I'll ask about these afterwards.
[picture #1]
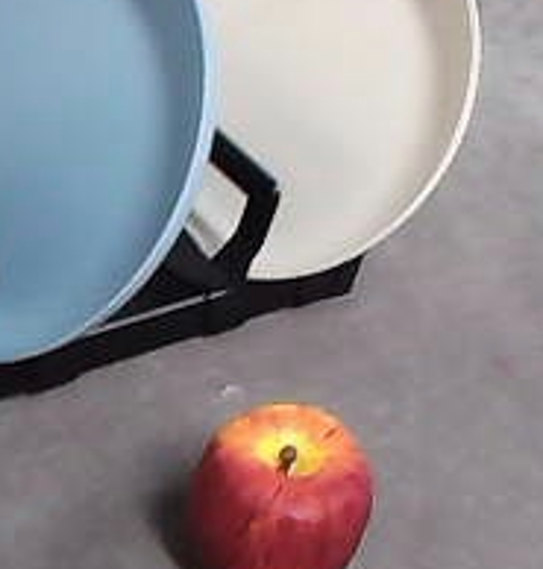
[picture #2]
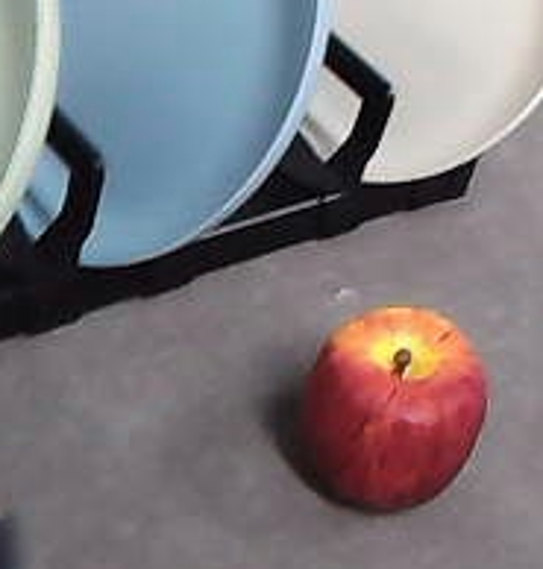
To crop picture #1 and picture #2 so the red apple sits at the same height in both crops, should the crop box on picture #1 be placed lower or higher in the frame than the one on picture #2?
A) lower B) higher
A
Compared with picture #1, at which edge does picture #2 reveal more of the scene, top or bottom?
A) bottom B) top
A
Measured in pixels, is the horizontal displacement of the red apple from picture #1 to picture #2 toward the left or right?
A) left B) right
B
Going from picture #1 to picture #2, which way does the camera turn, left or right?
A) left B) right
A
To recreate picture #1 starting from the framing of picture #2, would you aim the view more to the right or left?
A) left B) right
B
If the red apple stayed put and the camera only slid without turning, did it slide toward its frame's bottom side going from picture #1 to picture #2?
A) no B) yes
B
